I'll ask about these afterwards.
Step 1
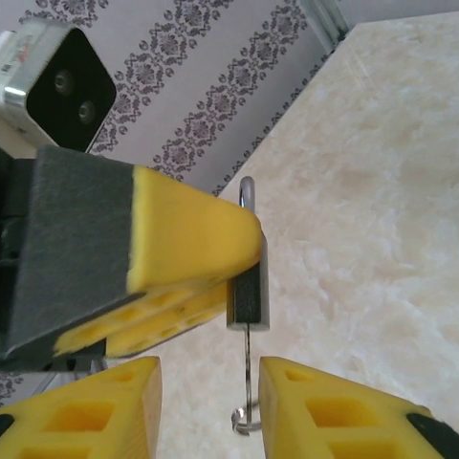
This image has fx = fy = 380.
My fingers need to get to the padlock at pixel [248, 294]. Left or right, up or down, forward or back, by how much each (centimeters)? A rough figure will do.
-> Right: 1 centimeter / up: 1 centimeter / forward: 2 centimeters
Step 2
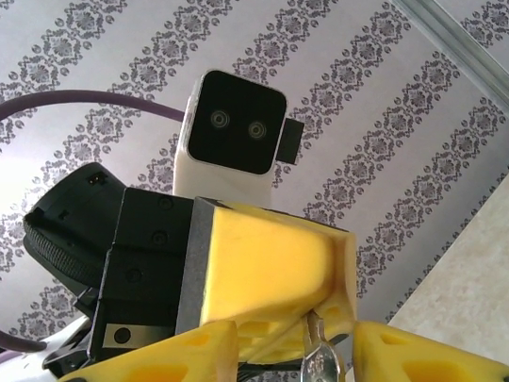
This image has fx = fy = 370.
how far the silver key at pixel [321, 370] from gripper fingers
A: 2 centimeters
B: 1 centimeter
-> B: 1 centimeter
